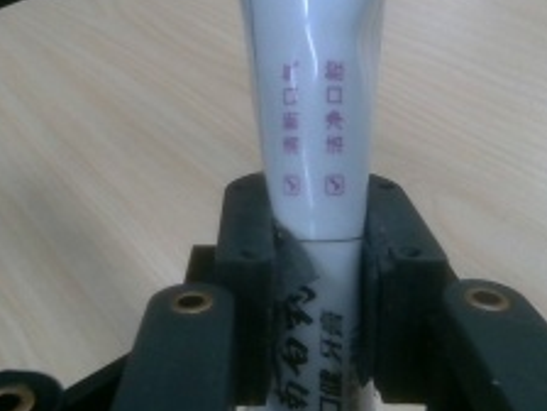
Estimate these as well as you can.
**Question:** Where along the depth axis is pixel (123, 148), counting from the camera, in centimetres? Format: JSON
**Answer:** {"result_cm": 29.1}

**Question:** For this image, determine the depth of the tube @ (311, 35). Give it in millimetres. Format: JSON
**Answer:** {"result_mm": 74}

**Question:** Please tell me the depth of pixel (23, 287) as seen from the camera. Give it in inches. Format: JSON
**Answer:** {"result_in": 9.1}

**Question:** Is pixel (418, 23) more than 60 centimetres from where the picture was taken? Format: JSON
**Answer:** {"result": false}

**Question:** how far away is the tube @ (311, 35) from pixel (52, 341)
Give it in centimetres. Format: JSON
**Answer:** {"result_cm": 18.5}

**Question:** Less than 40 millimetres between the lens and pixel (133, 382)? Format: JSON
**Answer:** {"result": false}

